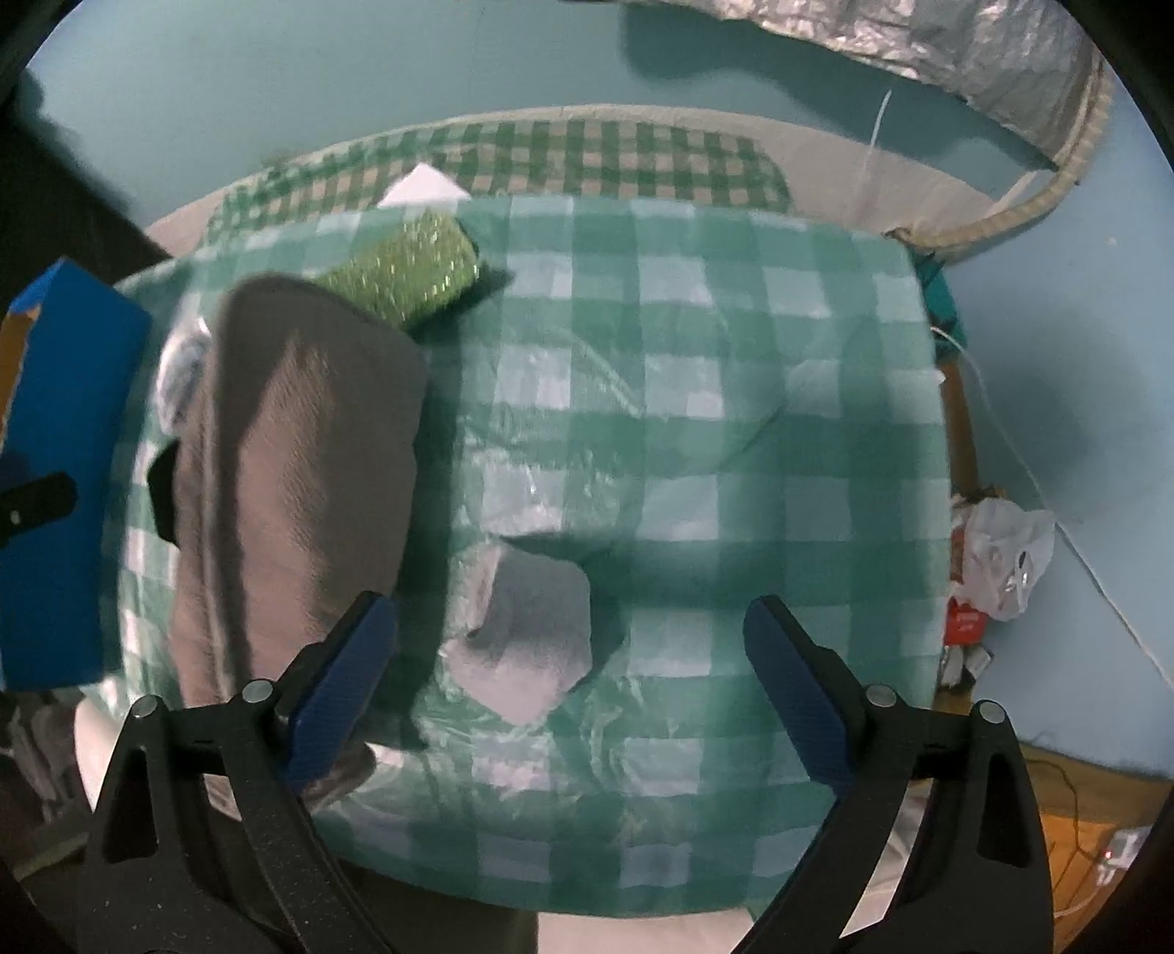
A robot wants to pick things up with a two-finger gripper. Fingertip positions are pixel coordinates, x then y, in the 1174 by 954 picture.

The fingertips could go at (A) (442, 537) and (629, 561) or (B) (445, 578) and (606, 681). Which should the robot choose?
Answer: B

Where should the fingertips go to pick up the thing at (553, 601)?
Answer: [[438, 613], [621, 655]]

